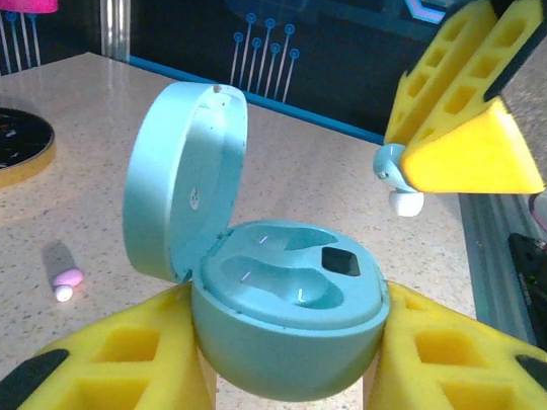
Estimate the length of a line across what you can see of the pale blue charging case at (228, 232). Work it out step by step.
Actual span ≈ 5.8 cm
Endpoints: (143, 125), (350, 384)
Apparent span = √((350 - 143)² + (384 - 125)²) = 332 px
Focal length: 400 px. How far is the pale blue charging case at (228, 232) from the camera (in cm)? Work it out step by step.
Distance = focal length × actual span / apparent span = 400 × 5.8 / 332 = 7.0 cm
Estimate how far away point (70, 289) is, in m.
0.30
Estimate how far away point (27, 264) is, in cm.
32.2
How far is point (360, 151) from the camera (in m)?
0.62
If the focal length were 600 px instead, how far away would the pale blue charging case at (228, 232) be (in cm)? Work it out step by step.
Distance = focal length × actual span / apparent span = 600 × 5.8 / 332 = 10.5 cm
